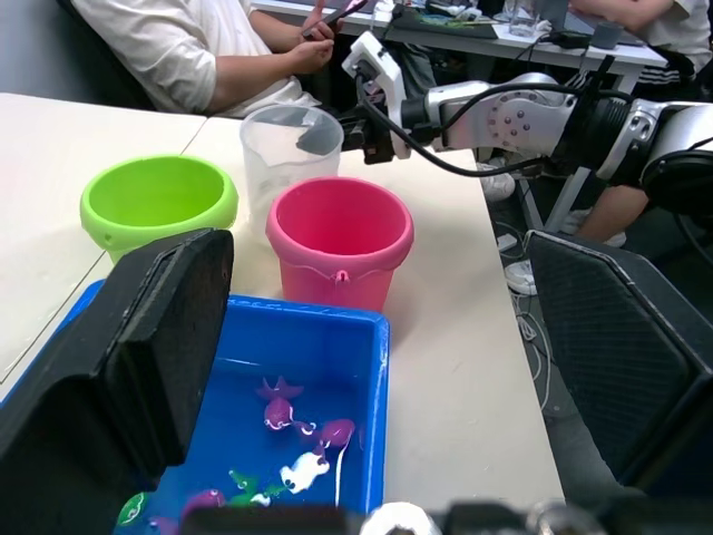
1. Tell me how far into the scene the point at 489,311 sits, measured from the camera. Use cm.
42.2 centimetres
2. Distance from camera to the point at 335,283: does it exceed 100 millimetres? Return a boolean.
true
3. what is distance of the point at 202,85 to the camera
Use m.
0.900 metres
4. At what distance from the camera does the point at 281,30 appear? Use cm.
105.5 centimetres
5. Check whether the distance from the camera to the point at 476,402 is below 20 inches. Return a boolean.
true
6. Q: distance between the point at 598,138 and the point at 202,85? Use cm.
79.3 centimetres
